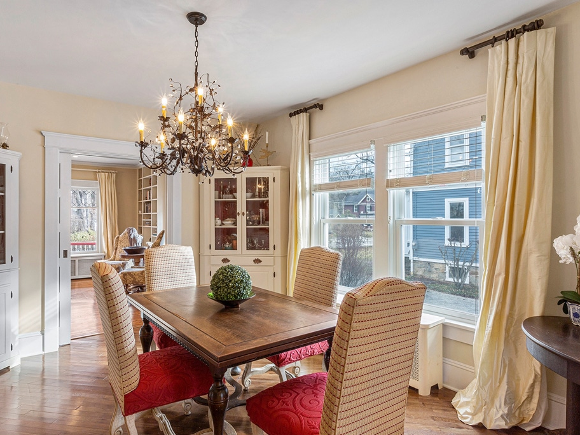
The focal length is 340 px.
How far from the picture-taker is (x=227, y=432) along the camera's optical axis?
2.02m

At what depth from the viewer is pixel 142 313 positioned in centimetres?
226

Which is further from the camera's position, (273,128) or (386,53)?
(273,128)

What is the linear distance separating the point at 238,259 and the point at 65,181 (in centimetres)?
207

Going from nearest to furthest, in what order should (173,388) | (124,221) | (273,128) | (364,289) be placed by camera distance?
(364,289)
(173,388)
(273,128)
(124,221)

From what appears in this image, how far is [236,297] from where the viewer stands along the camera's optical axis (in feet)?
6.65

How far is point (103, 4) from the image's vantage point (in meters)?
1.98

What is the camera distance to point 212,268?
4165 mm

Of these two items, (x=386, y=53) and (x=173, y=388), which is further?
(x=386, y=53)

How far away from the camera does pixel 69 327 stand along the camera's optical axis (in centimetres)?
348

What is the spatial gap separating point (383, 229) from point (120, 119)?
3.07 meters

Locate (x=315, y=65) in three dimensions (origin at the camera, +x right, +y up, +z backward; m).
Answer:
(0.21, 1.28, -2.93)

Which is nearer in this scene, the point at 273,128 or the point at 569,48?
the point at 569,48

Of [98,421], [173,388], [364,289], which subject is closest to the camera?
[364,289]

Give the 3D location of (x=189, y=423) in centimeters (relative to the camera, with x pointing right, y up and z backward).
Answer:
(-66, -134, -218)

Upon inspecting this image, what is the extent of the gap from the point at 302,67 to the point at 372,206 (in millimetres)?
1442

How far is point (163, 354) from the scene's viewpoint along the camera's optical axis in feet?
6.52

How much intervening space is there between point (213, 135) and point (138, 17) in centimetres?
89

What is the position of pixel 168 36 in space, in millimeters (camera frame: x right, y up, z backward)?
(-861, 1270, -2373)

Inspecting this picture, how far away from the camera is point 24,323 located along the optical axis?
3171 mm

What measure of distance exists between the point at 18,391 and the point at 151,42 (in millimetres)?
2832

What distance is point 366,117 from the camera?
11.2 ft

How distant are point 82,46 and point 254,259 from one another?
268cm
